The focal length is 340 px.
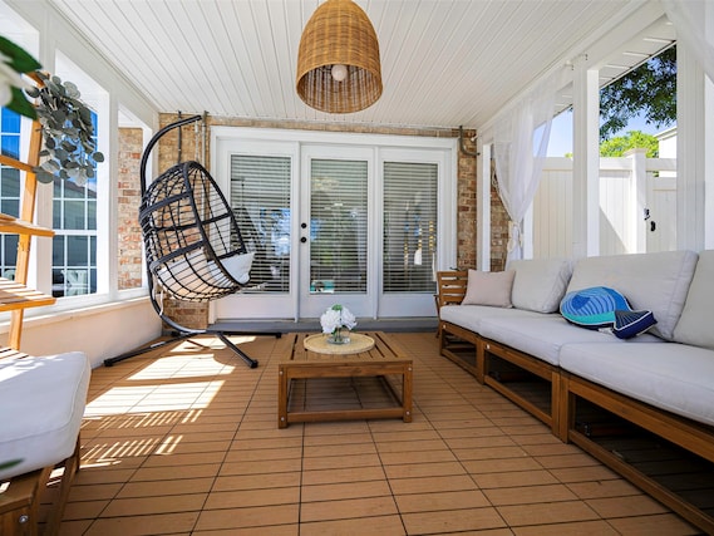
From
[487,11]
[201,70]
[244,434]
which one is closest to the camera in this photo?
[244,434]

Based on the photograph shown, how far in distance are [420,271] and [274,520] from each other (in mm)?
3410

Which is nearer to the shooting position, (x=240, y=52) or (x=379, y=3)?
(x=379, y=3)

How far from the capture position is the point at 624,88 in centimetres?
373

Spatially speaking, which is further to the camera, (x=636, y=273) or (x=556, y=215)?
(x=556, y=215)

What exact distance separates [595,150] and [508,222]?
1.35 metres

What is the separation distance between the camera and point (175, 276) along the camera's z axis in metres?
2.52

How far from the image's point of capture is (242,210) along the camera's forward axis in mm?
3864

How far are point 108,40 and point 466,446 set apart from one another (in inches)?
141

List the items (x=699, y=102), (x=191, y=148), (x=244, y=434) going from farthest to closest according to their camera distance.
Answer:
(x=191, y=148)
(x=699, y=102)
(x=244, y=434)

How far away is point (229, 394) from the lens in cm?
204

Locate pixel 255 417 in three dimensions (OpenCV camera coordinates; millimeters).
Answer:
(-538, 786, 1757)

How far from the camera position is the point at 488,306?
290 cm

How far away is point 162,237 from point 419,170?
9.86 ft

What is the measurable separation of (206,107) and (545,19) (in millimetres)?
3121

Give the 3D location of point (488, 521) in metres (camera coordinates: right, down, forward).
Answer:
(0.41, 0.80, 1.10)

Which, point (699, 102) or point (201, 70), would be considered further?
point (201, 70)

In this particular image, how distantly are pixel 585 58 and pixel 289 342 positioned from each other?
299 centimetres

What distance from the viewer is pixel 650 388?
1.21 m

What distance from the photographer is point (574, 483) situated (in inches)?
50.9

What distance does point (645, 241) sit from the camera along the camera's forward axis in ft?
13.4

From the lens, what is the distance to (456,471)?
4.42 feet

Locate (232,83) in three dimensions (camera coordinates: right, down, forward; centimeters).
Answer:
(-116, -171, 309)
